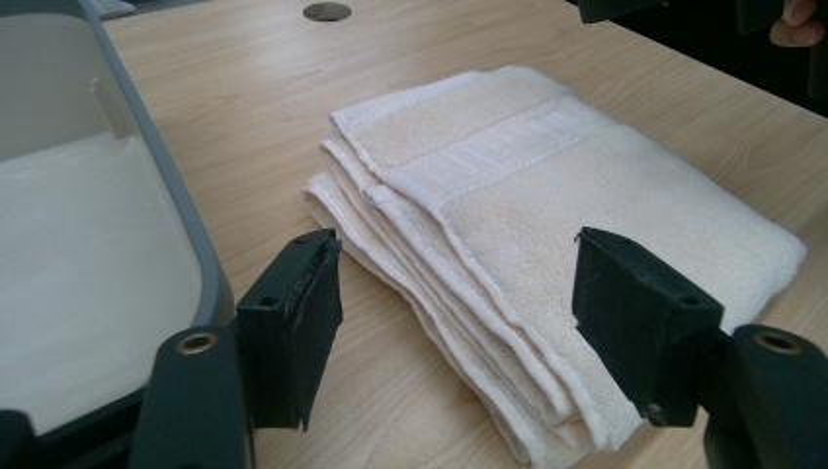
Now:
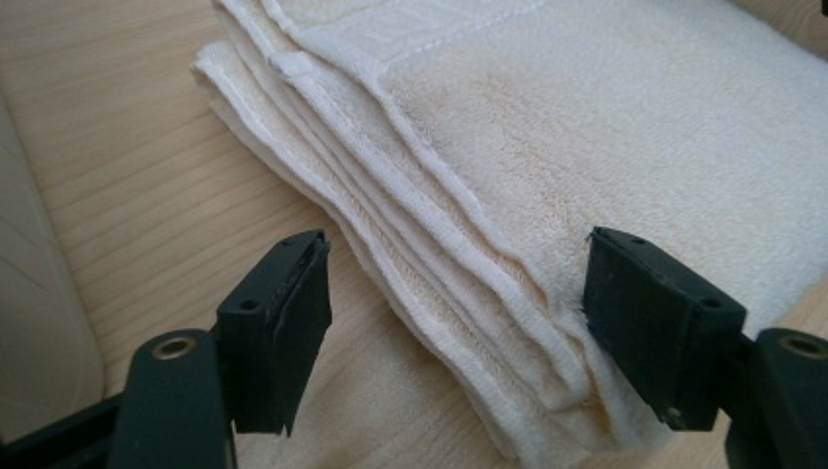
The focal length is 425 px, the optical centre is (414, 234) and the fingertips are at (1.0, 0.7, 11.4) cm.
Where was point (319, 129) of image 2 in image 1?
[397, 239]
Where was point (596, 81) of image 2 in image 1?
[579, 215]
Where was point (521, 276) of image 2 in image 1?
[527, 339]
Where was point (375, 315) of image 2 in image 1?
[431, 368]
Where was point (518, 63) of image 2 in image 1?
[528, 202]
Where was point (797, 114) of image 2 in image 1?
[710, 241]
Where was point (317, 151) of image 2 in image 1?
[396, 254]
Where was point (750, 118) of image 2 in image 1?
[680, 242]
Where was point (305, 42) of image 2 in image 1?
[387, 179]
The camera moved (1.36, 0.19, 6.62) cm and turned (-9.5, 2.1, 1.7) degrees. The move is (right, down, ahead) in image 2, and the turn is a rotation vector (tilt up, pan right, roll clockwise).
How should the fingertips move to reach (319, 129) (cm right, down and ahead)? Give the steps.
In image 1: (397, 239)
Lens distortion: small
Without the rotation = (397, 239) rotated by (9.5, -2.1, -1.7) degrees = (380, 169)
Parallax in x = 380 - 319 = 61 px
Pixels from centre = 380 - 414 = -34 px
Depth = (focal length * move right - pixels from centre * move ahead) / parallax = (425 * 1.36 - (-34) * 6.62) / 61 = (578 - (-225.08)) / 61 = 803.08 / 61 = 13.2 cm
Right of the camera = (x - centre x) * depth / focal length = (319 - 414) * 13.2 / 425 = -3.0 cm
Down from the camera = (y - centre y) * depth / focal length = (129 - 234) * 13.2 / 425 = -3.3 cm
From the fingertips = (right, down, depth) - fingertips = (-3.0, -3.3, 13.2) - (1.0, 0.7, 11.4) = (-4.0, -4.0, 1.8) cm
Between the fingers? no
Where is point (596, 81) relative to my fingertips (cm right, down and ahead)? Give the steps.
In image 1: (579, 215)
Lens distortion: small
Without the rotation = (579, 215) rotated by (9.5, -2.1, -1.7) degrees = (563, 139)
Parallax in y = 139 - 81 = 58 px
Pixels from centre = 139 - 234 = -95 px
Depth = (focal length * move down - pixels from centre * move ahead) / parallax = (425 * 0.19 - (-95) * 6.62) / 58 = (80.75 - (-628.9)) / 58 = 709.65 / 58 = 12.2 cm
Right of the camera = (x - centre x) * depth / focal length = (596 - 414) * 12.2 / 425 = 5.2 cm
Down from the camera = (y - centre y) * depth / focal length = (81 - 234) * 12.2 / 425 = -4.4 cm
From the fingertips = (right, down, depth) - fingertips = (5.2, -4.4, 12.2) - (1.0, 0.7, 11.4) = (4.2, -5.1, 0.8) cm
Between the fingers? no
